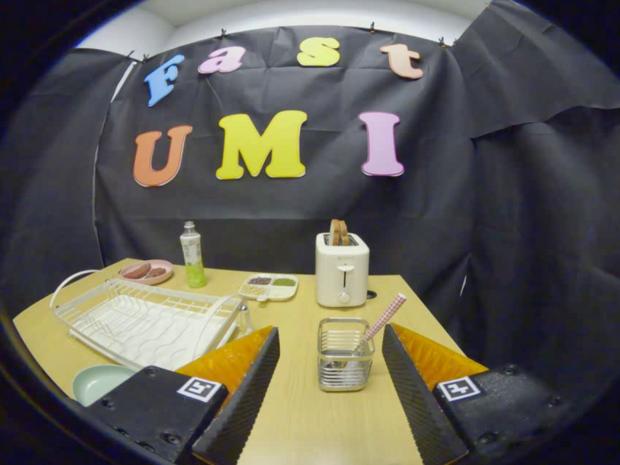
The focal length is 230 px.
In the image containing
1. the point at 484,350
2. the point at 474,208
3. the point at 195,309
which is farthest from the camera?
the point at 474,208

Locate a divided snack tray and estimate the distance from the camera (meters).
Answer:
(269, 285), 0.653 meters

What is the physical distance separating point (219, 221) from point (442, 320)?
107.7cm

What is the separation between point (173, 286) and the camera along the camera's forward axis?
2.025 feet

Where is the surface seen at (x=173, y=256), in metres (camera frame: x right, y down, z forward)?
(-0.591, 0.113, 0.877)

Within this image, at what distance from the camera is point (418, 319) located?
18.32 inches

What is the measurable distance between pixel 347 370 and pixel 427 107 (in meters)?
1.023

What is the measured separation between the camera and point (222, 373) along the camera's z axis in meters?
0.082

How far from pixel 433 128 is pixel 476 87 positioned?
1.107 feet

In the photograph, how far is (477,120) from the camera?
0.657 metres

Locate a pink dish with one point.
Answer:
[147,272]

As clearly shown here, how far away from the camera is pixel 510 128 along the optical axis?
1.582 feet

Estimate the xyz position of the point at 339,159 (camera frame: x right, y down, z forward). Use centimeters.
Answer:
(10.3, -30.5, 80.9)

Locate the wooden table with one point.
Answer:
(305, 434)

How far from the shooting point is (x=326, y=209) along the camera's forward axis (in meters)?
0.839

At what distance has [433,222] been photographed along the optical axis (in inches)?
32.56

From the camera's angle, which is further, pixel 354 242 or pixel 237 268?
pixel 237 268

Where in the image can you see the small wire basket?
(343, 354)

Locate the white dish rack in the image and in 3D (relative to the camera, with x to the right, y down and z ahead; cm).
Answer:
[149, 320], at (-37.3, 22.2, 39.8)

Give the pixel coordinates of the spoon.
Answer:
(379,323)

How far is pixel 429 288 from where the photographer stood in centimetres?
87.8

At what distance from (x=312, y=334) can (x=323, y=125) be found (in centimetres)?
78.4

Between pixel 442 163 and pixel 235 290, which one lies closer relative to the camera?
pixel 235 290
